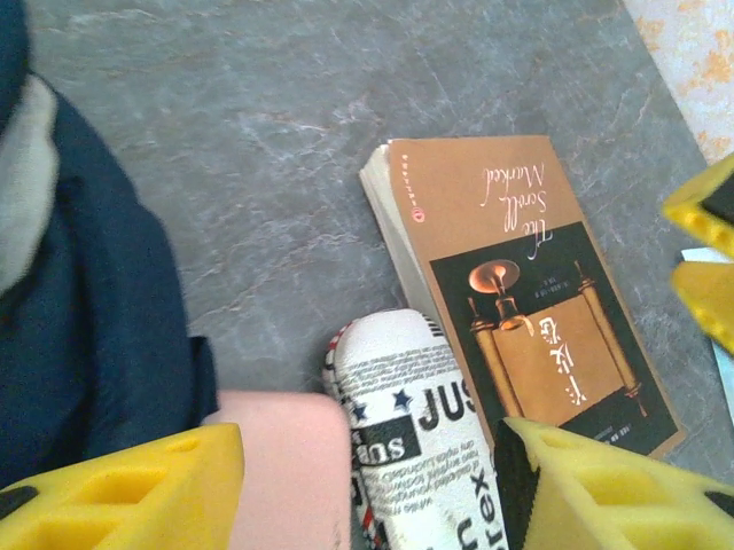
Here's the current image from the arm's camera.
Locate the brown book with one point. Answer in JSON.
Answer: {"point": [522, 304]}
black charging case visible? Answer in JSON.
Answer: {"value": false}
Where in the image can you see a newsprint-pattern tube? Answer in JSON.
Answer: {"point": [413, 423]}
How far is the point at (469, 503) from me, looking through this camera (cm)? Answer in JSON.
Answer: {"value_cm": 18.2}
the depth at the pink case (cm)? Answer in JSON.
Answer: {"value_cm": 16.3}
